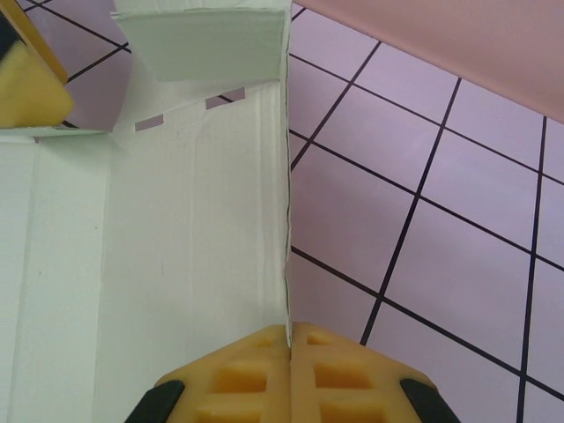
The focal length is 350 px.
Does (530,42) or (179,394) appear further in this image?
(530,42)

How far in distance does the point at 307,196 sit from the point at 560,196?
0.782 ft

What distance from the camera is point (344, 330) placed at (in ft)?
0.703

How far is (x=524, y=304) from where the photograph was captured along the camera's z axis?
0.246m

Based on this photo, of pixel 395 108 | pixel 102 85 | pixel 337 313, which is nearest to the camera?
pixel 337 313

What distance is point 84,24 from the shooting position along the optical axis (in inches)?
13.06

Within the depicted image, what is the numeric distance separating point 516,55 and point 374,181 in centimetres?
25.3

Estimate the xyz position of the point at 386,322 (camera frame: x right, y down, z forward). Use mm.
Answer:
(67, 69, 221)

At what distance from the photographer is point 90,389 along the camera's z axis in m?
0.152

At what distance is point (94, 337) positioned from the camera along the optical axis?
6.17 inches

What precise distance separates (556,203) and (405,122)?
0.494 feet

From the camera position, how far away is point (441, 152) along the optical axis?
31.8cm

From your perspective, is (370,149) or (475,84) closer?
(370,149)

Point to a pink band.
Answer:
(458, 44)

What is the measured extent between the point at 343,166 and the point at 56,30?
0.294 metres

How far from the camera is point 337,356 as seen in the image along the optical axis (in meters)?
0.071

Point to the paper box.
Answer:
(176, 247)

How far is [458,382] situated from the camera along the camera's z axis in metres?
0.209

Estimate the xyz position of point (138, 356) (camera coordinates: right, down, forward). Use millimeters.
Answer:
(-61, 61, 148)
